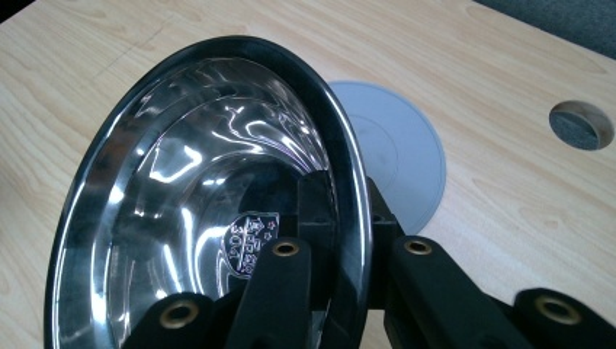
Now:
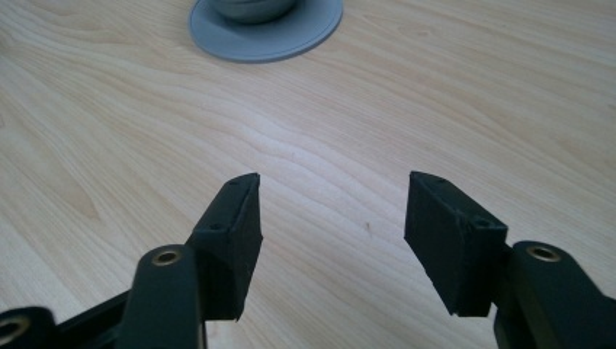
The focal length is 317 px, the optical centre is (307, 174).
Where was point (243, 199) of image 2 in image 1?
on the gripper
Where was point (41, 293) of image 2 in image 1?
out of view
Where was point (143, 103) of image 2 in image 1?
hidden
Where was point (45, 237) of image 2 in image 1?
out of view
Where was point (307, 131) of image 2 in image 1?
out of view
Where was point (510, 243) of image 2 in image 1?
out of view
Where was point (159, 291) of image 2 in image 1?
on the gripper
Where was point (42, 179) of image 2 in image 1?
out of view
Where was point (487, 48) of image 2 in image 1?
out of view
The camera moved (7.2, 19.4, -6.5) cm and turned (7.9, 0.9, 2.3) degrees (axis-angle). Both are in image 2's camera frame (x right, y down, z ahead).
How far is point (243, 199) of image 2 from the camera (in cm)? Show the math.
Same point in image 1: it moves with the camera, so can't triangulate
Depth ≈ 8.4 cm
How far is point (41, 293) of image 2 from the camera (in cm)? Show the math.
Same point in image 1: out of view, so can't triangulate
Depth ≈ 19.4 cm
